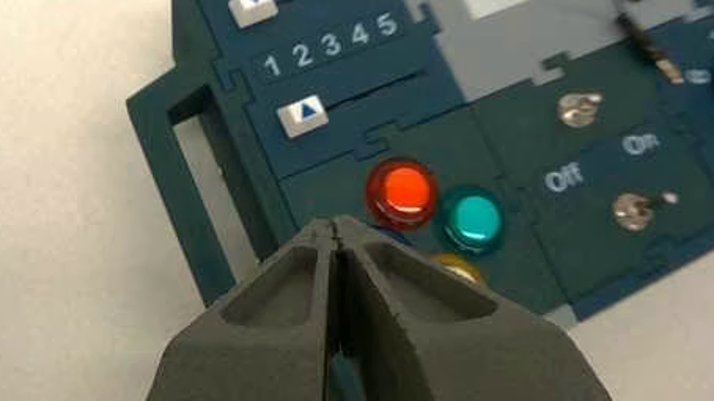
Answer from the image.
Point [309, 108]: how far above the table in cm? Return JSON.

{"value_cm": 9.3}

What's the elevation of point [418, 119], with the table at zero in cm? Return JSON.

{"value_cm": 8.7}

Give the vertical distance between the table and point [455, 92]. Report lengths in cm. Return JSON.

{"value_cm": 8.7}

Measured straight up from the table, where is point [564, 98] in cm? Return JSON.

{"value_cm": 8.7}

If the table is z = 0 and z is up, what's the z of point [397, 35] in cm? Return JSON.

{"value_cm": 8.7}

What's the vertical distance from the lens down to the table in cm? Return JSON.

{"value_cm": 37.4}

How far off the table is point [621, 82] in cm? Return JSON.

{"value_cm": 8.6}

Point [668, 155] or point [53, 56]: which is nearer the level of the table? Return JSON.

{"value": "point [53, 56]"}

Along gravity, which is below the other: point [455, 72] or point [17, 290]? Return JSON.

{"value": "point [17, 290]"}

